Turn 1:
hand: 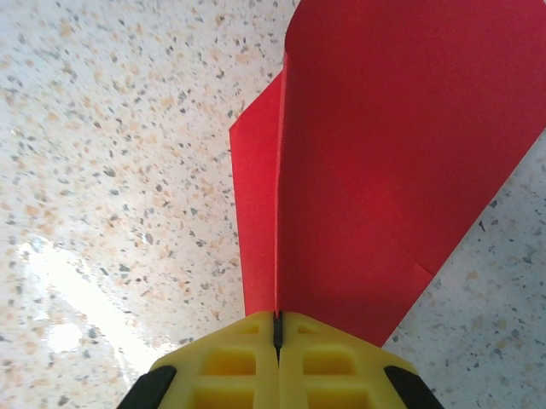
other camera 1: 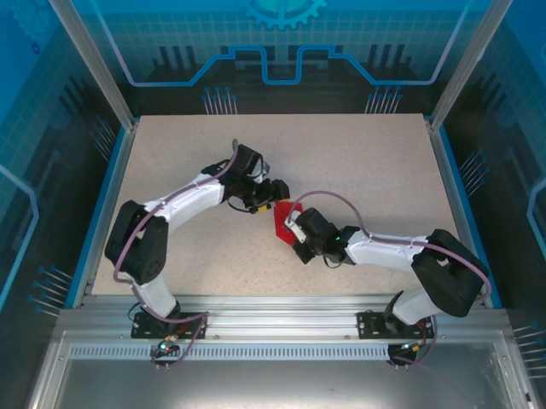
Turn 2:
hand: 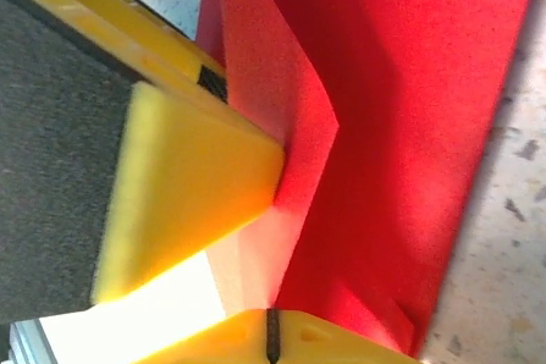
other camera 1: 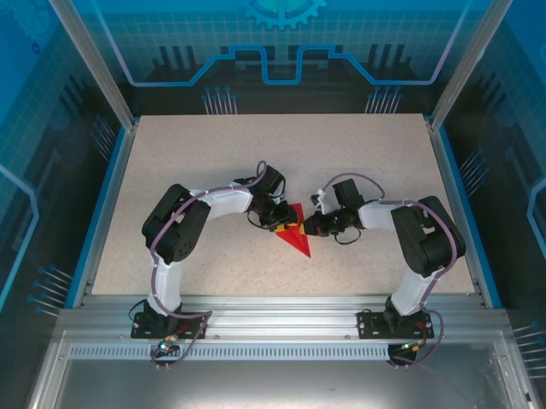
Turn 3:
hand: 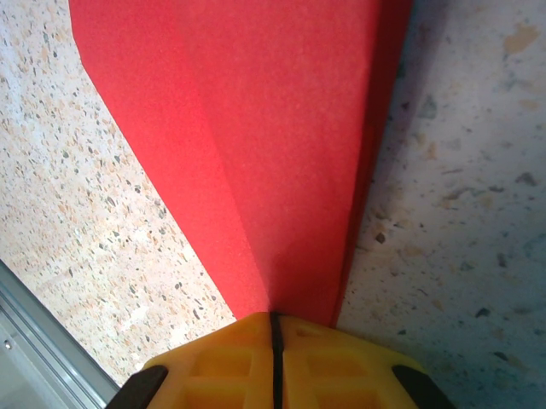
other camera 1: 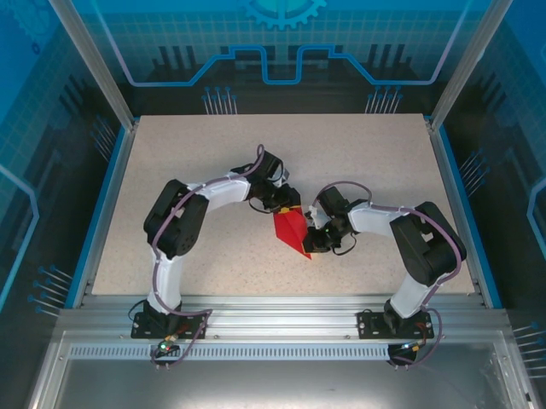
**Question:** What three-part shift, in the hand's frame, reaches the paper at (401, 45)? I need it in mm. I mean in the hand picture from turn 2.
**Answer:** right 24 / up 52 / forward 22

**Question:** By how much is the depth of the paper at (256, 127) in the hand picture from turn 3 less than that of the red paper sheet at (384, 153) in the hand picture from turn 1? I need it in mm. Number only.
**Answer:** 59

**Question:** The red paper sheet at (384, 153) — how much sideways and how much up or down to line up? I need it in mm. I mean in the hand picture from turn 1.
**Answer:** right 41 / up 34

